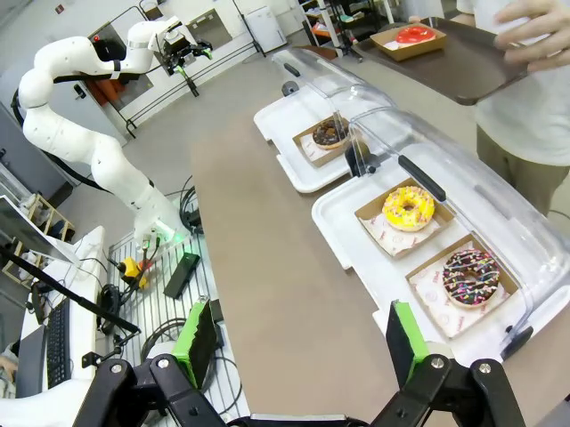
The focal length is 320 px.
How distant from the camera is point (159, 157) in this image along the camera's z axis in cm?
318.6

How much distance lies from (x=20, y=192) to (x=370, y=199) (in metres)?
3.399

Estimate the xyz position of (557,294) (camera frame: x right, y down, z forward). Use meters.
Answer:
(0.427, 0.117, 0.367)

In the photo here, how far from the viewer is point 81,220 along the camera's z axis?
306.2 cm

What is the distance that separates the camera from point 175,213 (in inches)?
41.59

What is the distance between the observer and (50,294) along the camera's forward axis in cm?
106.6

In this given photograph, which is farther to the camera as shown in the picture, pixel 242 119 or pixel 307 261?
pixel 242 119

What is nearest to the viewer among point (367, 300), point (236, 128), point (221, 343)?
point (367, 300)

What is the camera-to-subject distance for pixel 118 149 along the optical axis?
0.855 metres

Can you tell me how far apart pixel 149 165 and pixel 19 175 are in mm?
2213

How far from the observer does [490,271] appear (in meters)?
0.420

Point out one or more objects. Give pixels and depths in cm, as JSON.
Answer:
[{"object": "yellow donut", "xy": [408, 206], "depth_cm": 57.3}]

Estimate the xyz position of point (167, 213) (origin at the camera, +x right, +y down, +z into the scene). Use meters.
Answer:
(-0.391, -0.025, 1.026)

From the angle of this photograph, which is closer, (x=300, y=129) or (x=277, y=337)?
(x=277, y=337)

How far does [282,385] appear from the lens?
49.0 centimetres

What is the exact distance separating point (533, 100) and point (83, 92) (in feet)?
13.835

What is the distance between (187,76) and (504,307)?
4319mm

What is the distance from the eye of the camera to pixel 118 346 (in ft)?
2.575
